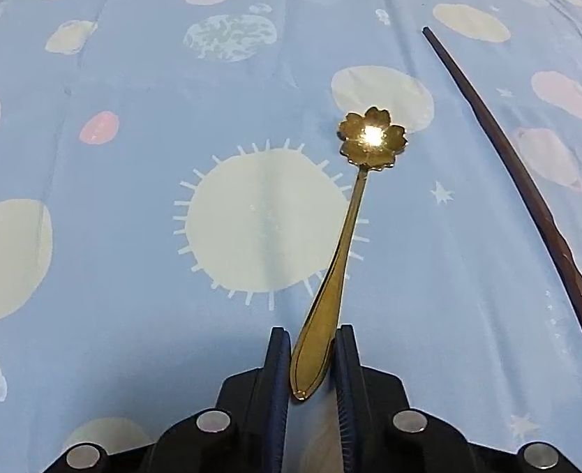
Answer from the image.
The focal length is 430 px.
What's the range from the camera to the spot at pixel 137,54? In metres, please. 0.203 m
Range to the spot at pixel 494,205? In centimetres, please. 16.0 cm
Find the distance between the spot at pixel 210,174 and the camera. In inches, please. 6.4 in
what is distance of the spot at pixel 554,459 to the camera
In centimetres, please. 6.2 cm
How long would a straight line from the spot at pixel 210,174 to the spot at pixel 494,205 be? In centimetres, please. 11.4 cm
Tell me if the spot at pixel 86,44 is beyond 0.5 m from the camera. no
